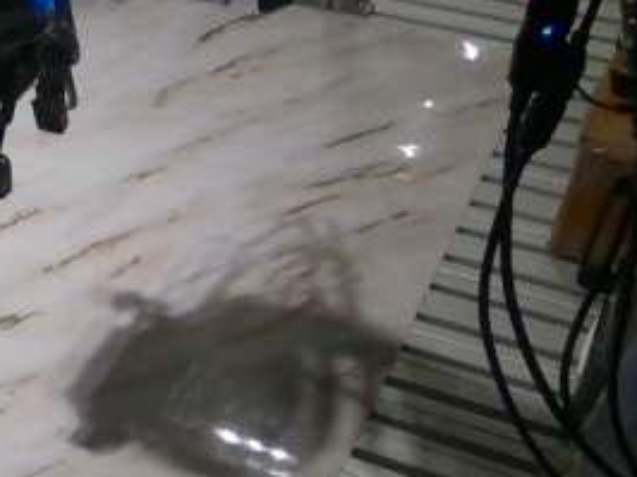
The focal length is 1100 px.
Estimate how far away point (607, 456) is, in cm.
69.1
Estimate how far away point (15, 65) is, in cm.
76.5
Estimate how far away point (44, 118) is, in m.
0.870
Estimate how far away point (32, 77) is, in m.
0.801
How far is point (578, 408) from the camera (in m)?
0.723
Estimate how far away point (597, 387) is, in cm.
71.1
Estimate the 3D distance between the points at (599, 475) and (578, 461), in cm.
2.1
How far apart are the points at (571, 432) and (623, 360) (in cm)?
5.8
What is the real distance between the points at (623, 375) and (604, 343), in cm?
3.6
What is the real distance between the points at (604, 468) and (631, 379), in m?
0.058
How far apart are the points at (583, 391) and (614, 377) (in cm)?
2.8
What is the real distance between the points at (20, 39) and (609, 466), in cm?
47.1
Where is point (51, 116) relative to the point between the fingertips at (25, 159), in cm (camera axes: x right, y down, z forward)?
1.9, -3.7, 1.6
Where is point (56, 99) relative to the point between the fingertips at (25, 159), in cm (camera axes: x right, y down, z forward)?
2.4, -4.6, 0.1
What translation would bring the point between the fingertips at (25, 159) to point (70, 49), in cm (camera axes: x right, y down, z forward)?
3.6, -8.0, -1.4
